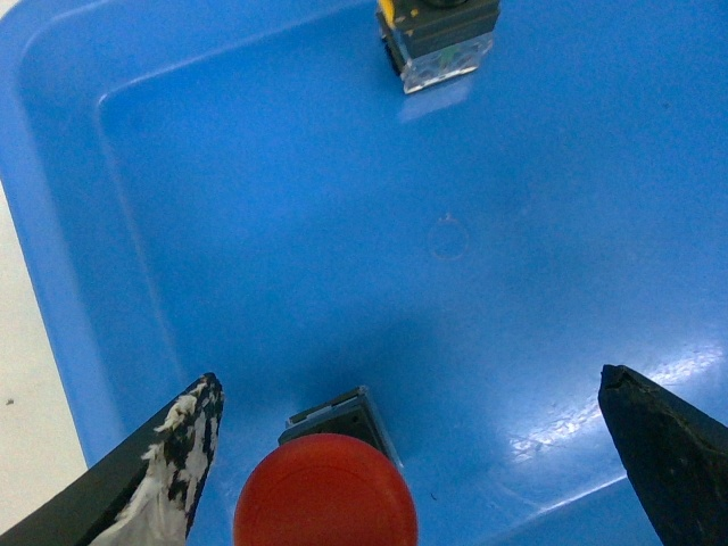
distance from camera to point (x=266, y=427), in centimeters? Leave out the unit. 16.2
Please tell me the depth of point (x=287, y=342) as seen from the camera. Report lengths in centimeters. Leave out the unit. 16.7
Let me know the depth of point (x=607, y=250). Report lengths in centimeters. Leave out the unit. 17.5
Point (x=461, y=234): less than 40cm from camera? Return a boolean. True
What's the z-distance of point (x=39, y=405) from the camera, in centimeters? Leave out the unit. 16.7
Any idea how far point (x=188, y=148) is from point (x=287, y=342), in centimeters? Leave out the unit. 8.6
